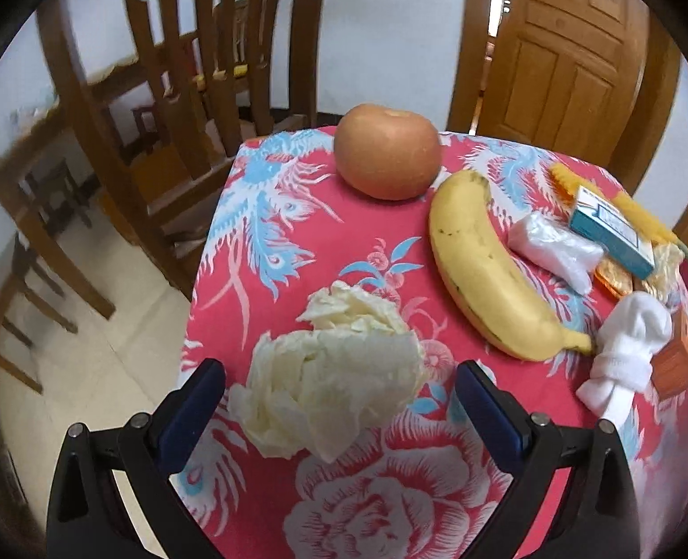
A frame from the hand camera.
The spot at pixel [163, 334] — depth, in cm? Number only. 73.6
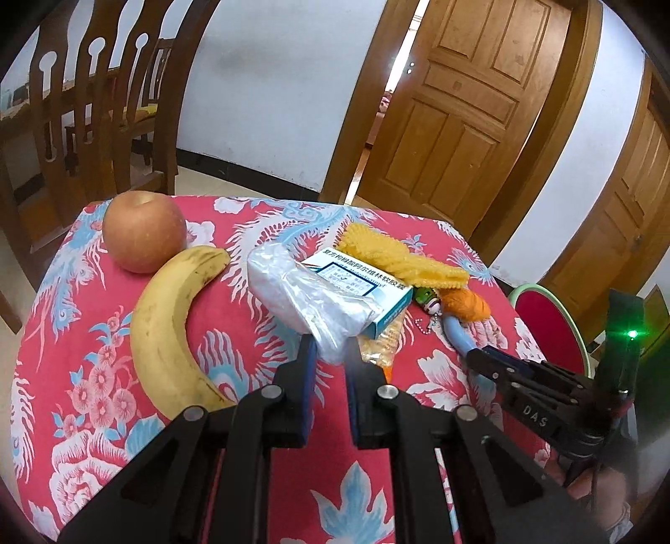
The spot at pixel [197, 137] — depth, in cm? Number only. 124.3
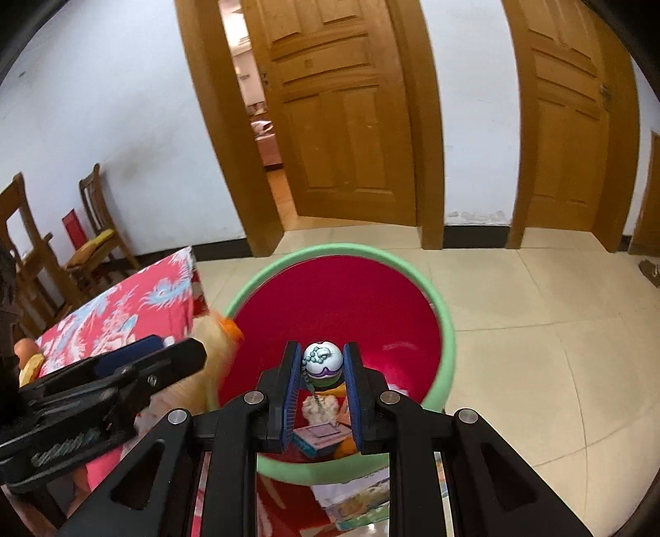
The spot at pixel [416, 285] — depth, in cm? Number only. 24.3
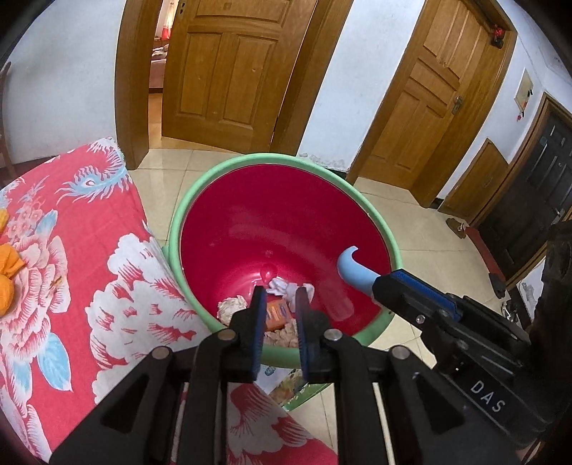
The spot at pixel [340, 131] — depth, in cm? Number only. 105.9
